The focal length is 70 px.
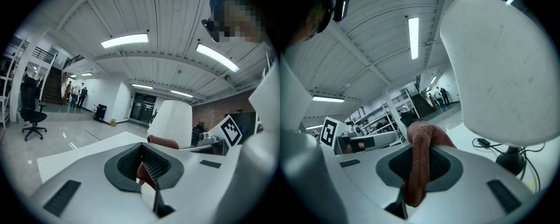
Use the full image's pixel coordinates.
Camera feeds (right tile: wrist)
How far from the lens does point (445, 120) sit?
2933 millimetres

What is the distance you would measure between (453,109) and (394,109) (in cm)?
300.5

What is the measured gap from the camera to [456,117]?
2.52 metres

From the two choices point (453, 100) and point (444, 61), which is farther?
point (453, 100)

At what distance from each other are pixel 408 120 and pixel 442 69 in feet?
11.87

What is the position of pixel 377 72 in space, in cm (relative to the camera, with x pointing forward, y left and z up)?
(174.1, 143.3, 125.2)

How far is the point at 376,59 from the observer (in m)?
1.43

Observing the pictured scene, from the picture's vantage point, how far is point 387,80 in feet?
8.54

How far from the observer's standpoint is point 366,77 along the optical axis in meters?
1.84

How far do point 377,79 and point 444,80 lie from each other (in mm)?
3823

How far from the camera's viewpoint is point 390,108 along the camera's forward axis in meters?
2.94

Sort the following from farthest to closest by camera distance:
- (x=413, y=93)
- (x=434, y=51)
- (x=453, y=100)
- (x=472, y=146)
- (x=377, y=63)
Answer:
(x=413, y=93) → (x=453, y=100) → (x=434, y=51) → (x=377, y=63) → (x=472, y=146)

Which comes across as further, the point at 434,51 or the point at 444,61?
the point at 444,61

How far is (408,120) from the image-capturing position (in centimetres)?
230.8

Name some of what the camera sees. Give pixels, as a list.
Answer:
- lamp shade [499,74]
- cloth [420,153]

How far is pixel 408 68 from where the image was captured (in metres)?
2.69

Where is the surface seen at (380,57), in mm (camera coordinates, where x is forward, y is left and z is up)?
(1450, 1183, 1590)

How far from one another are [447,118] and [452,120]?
0.47m
